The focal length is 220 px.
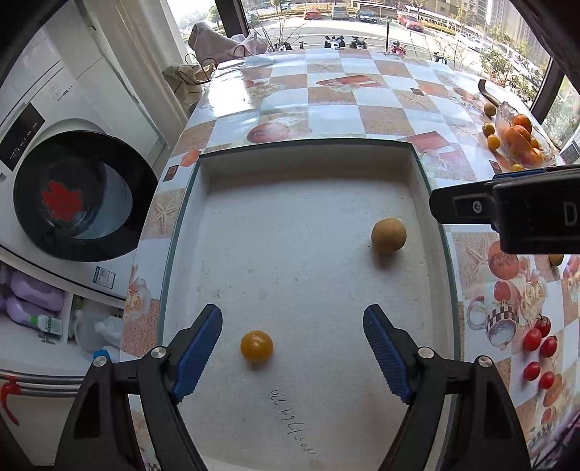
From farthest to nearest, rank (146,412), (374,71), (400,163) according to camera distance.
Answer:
(374,71) > (400,163) > (146,412)

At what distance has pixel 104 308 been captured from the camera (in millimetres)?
664

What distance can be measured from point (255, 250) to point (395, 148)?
0.519 ft

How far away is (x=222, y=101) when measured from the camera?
0.299 m

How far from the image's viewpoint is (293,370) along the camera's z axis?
0.143 metres

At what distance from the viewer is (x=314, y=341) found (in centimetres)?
15.0

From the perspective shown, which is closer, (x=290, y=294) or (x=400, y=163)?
(x=290, y=294)

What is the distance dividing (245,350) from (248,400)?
4.6cm

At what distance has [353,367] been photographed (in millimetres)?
139

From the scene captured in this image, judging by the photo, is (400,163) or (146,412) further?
(400,163)

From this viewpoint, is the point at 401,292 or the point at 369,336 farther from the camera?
the point at 401,292

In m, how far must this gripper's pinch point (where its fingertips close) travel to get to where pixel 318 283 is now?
0.042

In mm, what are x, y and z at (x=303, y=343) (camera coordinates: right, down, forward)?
(8, 69, 150)

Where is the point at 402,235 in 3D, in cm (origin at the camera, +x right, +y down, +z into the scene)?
(8.1, -0.9, 15.0)

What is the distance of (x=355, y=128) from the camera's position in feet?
0.757

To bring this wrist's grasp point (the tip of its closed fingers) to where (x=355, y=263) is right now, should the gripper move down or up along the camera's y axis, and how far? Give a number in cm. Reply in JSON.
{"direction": "up", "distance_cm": 2.3}

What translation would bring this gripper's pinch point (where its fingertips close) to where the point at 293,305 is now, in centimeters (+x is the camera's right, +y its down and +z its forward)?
(0.1, 0.8, 3.2)

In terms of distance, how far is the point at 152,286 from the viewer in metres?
0.189

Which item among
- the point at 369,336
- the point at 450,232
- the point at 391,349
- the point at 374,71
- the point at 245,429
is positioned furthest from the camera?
the point at 374,71

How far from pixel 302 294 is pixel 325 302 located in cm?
1.9

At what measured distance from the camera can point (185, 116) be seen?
828 mm

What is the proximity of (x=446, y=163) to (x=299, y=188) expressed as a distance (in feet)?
0.572

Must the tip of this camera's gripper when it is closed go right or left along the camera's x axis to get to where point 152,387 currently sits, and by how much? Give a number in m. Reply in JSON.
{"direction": "left", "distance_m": 0.045}

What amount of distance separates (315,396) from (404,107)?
1.150 ft

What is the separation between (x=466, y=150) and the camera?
0.202 m

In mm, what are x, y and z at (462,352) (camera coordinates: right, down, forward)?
(141, 86, 129)

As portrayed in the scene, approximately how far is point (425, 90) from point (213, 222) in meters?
0.390
